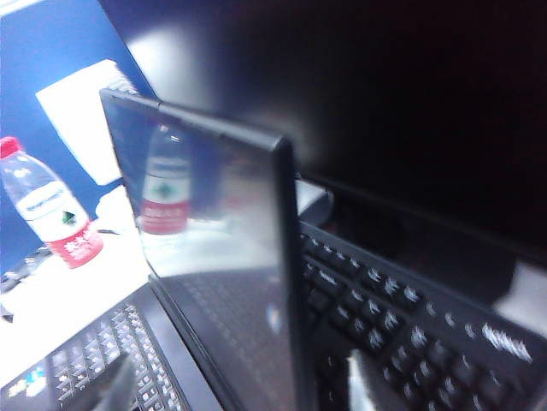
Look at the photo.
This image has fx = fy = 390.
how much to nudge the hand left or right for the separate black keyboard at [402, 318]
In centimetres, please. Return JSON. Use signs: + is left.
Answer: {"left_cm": -10.0}
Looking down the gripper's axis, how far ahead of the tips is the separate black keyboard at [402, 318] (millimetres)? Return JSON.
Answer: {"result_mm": 149}
